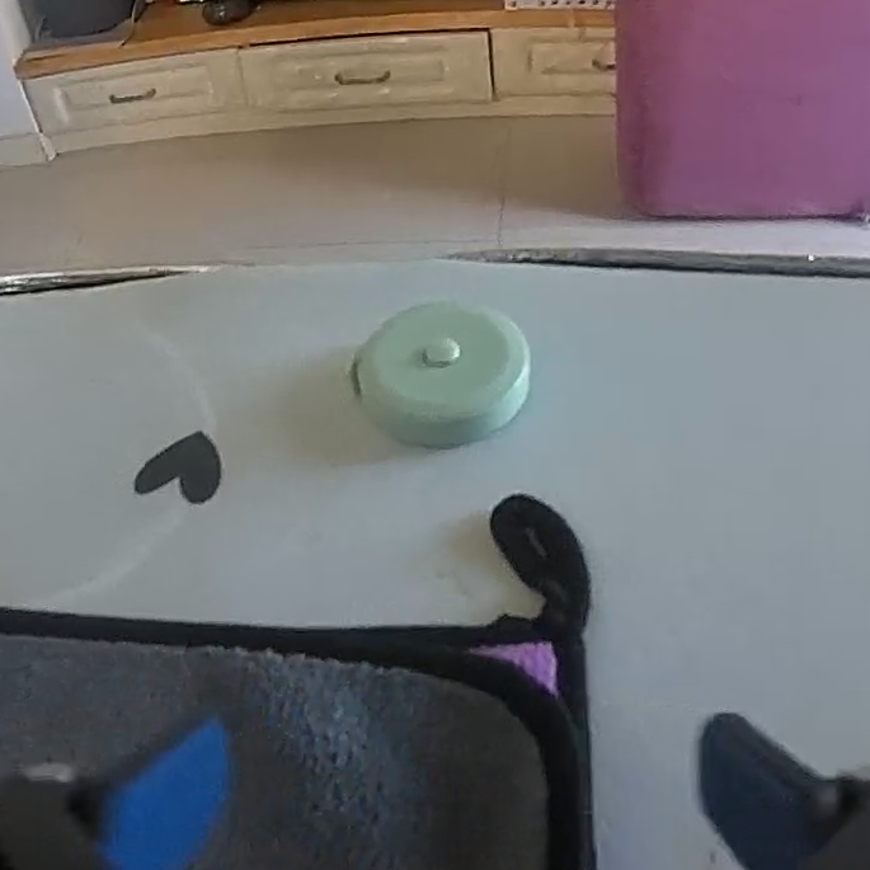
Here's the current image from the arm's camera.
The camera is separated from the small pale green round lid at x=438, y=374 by 10.7 inches.
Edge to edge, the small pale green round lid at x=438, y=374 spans 2.0 inches.
